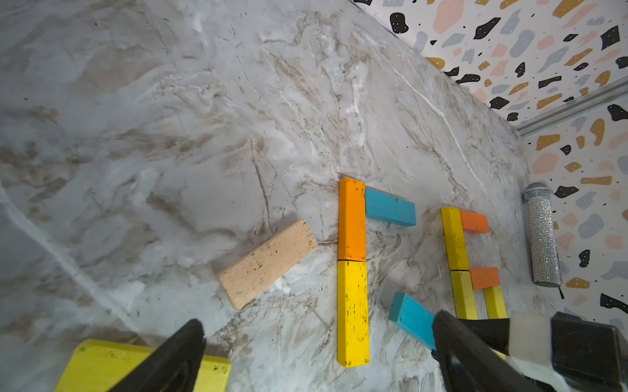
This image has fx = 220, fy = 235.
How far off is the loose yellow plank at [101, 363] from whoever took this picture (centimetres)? About 12.9 centimetres from the camera.
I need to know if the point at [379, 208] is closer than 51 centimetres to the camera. Yes
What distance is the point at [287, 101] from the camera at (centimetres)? About 25.4 centimetres.
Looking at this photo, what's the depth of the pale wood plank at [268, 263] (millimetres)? Roughly 188 millimetres.
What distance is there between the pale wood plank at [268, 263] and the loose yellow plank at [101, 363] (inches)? Straight line: 4.4 inches.
